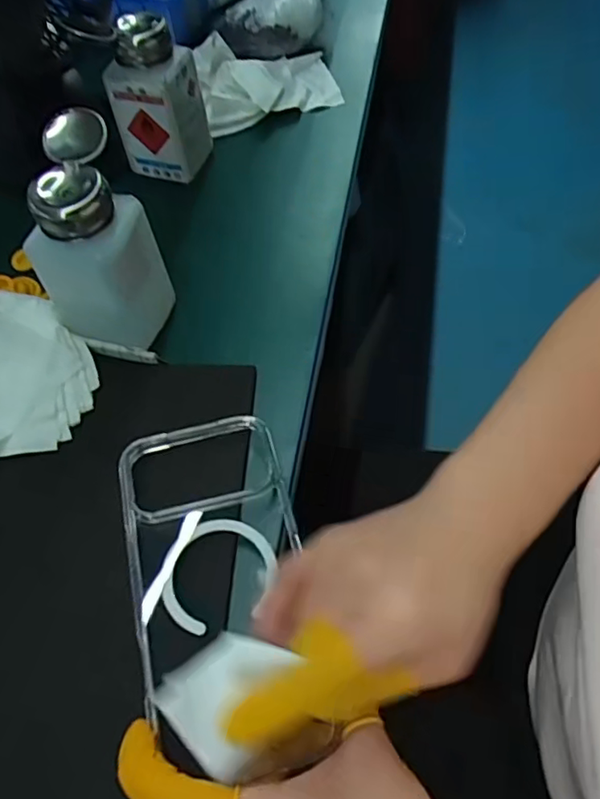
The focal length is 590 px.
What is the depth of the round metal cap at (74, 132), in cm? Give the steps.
Edges: (42, 136), (107, 135)
True span ≈ 3.4 cm
Span in pixels = sqrt((107 - 42)^2 + (136 - 135)^2) = 65 px
Depth = focal length * true span / span in pixels = 590 * 3.4 / 65 = 30.9 cm
